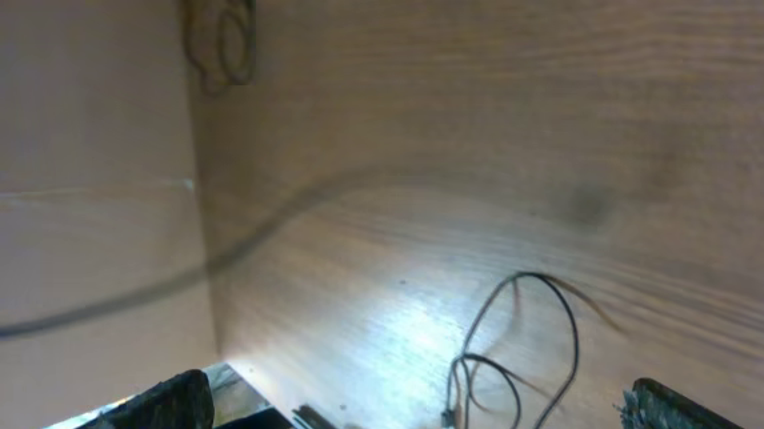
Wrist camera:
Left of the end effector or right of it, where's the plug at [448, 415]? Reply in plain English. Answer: In this image, the plug at [448, 415] sits on the gripper's right.
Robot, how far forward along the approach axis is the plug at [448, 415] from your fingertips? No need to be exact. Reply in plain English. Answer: Depth-wise, along the approach, the plug at [448, 415] lies in front of the fingers by 27cm.
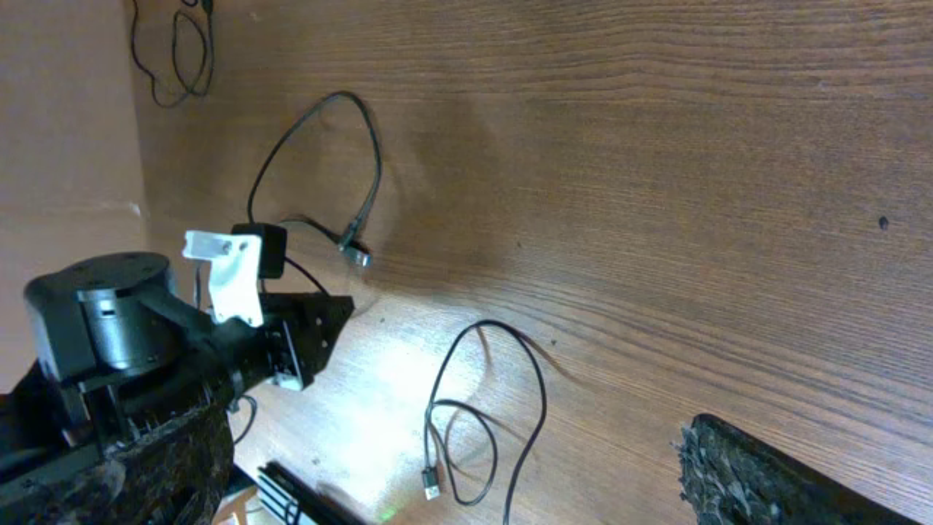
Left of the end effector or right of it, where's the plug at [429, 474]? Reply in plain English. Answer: In this image, the plug at [429, 474] sits on the gripper's left.
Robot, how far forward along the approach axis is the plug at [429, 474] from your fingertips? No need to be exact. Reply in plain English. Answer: Depth-wise, along the approach, the plug at [429, 474] lies in front of the fingers by 26cm.
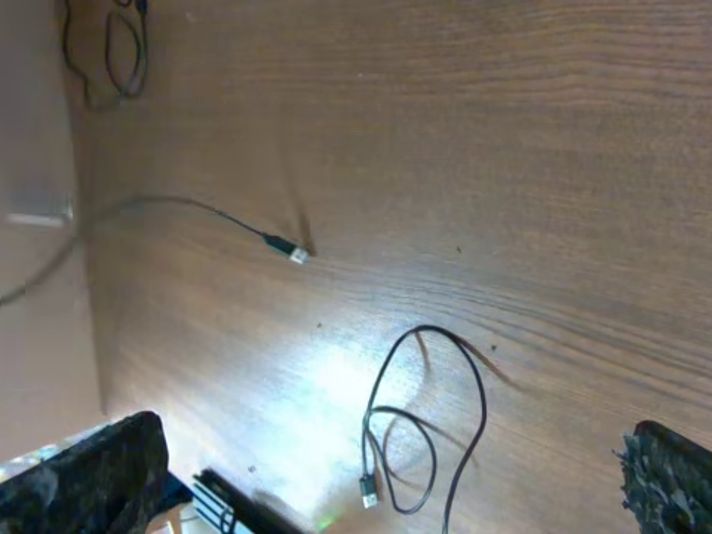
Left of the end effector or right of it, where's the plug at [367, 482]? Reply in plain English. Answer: In this image, the plug at [367, 482] sits on the gripper's left.
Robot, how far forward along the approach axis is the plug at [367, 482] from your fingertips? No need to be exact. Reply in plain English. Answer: Depth-wise, along the approach, the plug at [367, 482] lies in front of the fingers by 26cm.
